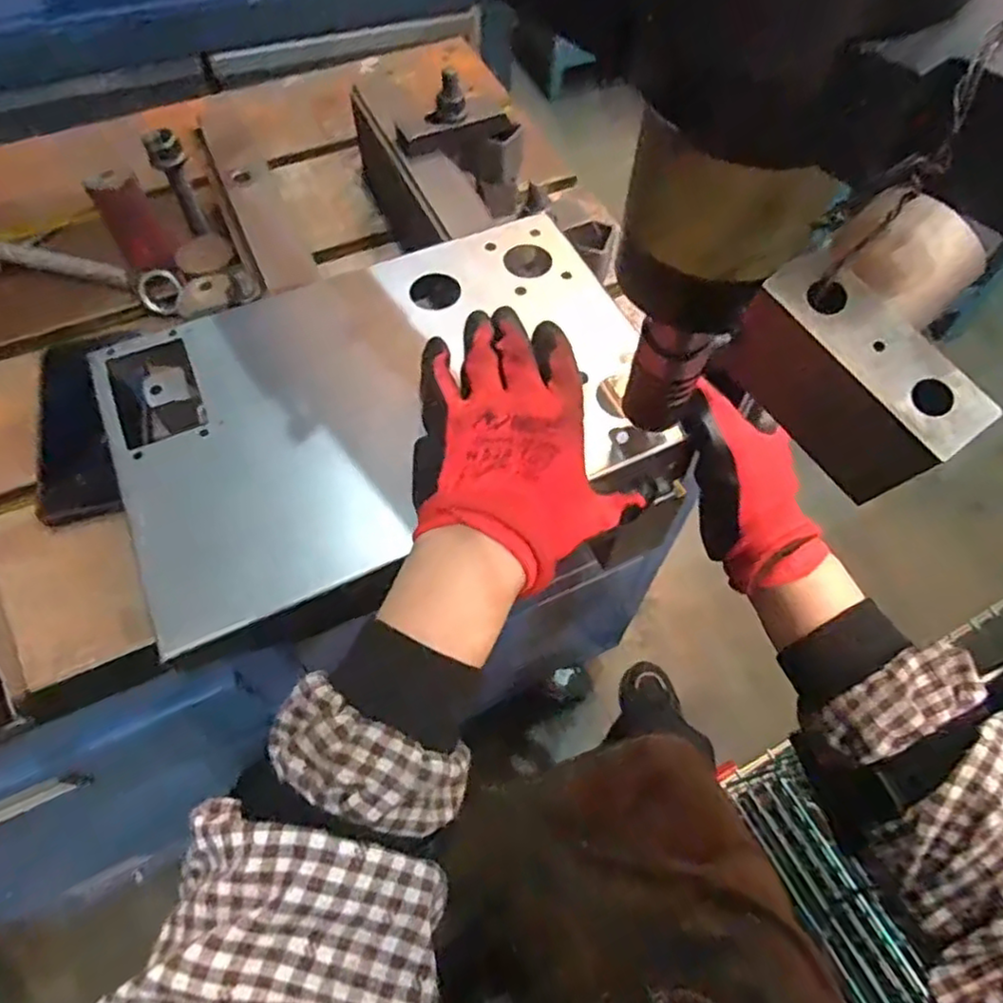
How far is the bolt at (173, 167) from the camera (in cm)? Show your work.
Endpoints: (154, 130), (203, 235)
Actual span ≈ 8.9 cm
Span in the image = √((203 − 154)² + (235 − 130)²) = 116 px
Focal length ≈ 670 px
Depth = focal length × actual span ÷ span in the image = 670 × 8.9 ÷ 116 = 51.4 cm
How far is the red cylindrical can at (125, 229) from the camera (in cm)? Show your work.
Endpoints: (106, 171), (159, 269)
Actual span ≈ 9.2 cm
Span in the image = √((159 − 106)² + (269 − 171)²) = 111 px
Depth = focal length × actual span ÷ span in the image = 670 × 9.2 ÷ 111 = 55.5 cm
